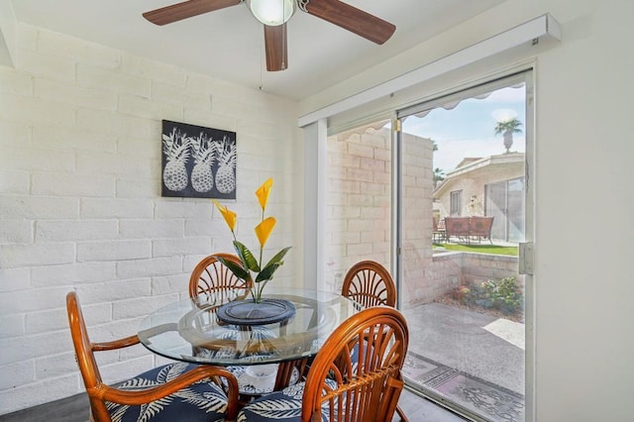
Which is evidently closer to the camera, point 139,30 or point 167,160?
point 139,30

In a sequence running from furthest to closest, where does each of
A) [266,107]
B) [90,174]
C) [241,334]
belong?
[266,107] → [90,174] → [241,334]

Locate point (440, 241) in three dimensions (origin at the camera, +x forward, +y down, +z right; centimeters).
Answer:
(221, 21, 84)

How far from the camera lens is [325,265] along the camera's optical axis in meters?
3.08

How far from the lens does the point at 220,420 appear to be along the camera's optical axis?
125cm

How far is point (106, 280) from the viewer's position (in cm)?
230

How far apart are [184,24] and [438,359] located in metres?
2.74

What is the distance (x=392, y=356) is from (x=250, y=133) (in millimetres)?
2466

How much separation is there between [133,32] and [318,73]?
1.34m

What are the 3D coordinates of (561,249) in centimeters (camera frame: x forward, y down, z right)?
(158, 19, 119)

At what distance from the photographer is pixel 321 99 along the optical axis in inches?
122

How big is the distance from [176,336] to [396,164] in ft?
6.01

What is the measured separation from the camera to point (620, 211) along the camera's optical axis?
140cm

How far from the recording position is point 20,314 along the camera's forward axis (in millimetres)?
2025

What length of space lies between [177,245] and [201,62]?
4.75 feet

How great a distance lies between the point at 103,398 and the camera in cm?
104

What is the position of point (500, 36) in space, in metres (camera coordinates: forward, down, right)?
(1.67, -0.90, 0.95)

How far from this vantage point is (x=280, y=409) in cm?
126

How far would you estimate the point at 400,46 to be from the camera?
7.36 ft

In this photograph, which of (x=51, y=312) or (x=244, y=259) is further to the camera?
(x=51, y=312)

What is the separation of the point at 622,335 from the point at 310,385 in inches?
55.9

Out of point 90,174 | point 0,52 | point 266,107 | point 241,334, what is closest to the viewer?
point 241,334

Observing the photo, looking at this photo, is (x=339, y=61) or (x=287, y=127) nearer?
(x=339, y=61)
